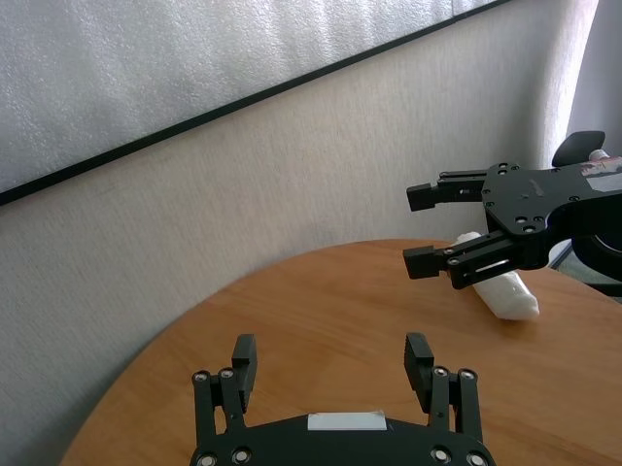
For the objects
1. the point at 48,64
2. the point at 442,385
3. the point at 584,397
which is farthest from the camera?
the point at 48,64

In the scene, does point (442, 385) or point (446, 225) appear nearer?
point (442, 385)

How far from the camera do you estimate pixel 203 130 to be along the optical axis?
50.1 cm

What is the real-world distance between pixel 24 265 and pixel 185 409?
0.238 metres

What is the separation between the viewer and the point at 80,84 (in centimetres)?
38.9

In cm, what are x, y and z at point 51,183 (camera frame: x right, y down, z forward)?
(-26.5, -5.5, 39.2)

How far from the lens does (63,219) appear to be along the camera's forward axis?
429mm

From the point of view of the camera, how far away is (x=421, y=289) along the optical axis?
18.51 inches

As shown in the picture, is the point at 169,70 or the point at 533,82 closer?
the point at 169,70

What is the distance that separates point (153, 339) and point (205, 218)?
185mm

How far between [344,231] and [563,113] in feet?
3.053

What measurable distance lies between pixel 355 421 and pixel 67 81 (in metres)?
0.431

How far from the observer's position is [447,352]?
383mm

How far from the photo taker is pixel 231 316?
20.46 inches

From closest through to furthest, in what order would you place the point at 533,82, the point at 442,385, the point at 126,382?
1. the point at 442,385
2. the point at 126,382
3. the point at 533,82

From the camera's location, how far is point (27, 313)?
0.432 metres

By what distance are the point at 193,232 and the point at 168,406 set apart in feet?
0.738

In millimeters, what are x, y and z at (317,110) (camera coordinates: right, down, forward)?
(17, -201, 603)

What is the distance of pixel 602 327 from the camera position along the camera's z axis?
362 mm

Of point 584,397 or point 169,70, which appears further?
point 169,70

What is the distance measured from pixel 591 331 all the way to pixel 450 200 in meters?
0.217

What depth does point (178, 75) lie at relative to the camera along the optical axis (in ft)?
1.457

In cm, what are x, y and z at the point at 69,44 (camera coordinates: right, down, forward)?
(-23.6, -19.2, 37.6)
